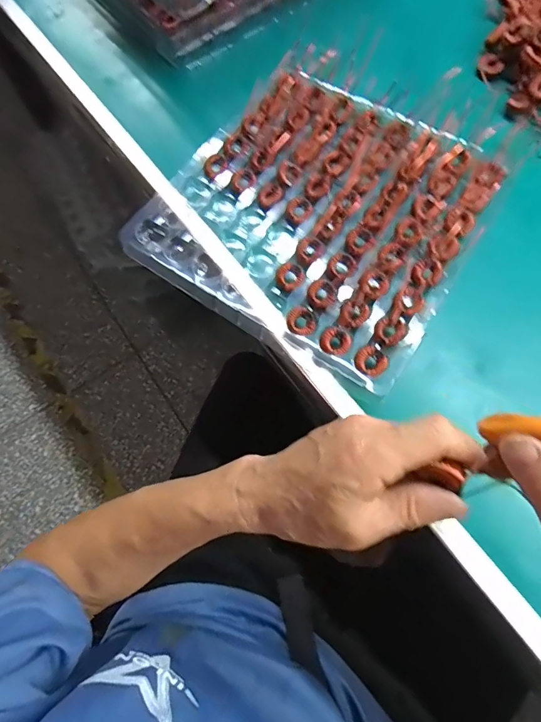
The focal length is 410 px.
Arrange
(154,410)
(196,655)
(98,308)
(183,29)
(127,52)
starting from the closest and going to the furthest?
(196,655)
(183,29)
(127,52)
(154,410)
(98,308)

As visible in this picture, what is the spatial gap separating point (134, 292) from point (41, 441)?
0.46m

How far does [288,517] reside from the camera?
225mm

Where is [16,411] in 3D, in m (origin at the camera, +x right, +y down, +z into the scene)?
(-0.671, 0.133, 1.084)

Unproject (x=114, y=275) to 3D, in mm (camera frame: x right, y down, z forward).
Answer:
(-466, -256, 1228)

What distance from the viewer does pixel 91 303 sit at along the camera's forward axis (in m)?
1.22

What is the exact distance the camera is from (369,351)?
1.119 feet

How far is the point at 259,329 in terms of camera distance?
36.3 centimetres

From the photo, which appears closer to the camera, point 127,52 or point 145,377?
point 127,52

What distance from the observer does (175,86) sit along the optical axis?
1.726ft

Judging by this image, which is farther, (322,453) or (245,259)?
(245,259)

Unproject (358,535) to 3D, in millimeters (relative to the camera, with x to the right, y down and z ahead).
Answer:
(46, 91, 213)

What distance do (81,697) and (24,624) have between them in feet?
0.19

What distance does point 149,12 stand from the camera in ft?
1.63

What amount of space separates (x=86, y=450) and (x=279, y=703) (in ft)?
2.92

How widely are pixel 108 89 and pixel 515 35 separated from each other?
19.08 inches

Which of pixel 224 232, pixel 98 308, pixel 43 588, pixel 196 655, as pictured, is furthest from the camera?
pixel 98 308

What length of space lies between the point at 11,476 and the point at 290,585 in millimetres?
911

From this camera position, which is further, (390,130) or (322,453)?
(390,130)

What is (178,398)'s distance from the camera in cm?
108.1

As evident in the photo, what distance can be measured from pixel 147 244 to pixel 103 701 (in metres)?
0.35

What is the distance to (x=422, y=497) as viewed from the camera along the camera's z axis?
214 millimetres

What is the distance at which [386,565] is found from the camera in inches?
17.74
